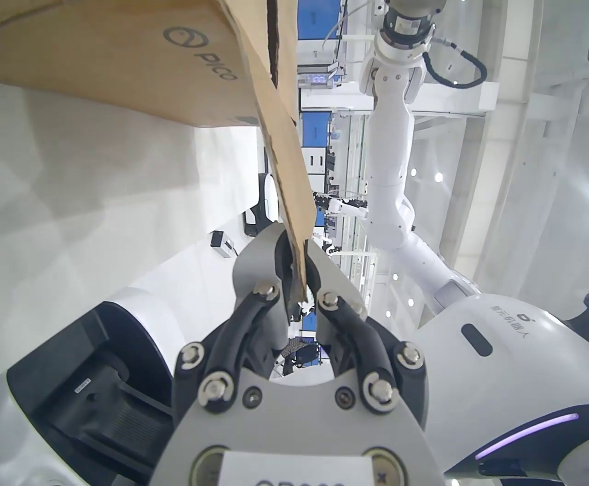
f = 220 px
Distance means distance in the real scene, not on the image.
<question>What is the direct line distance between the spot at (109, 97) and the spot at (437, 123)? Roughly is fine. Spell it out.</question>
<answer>seven hundred eighty-seven centimetres</answer>
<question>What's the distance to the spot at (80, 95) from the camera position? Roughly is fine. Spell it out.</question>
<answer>seventeen centimetres</answer>
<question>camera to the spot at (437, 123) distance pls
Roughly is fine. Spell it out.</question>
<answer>six hundred eight centimetres</answer>
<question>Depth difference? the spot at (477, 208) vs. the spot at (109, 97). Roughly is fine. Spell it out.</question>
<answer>four hundred ninety-two centimetres</answer>
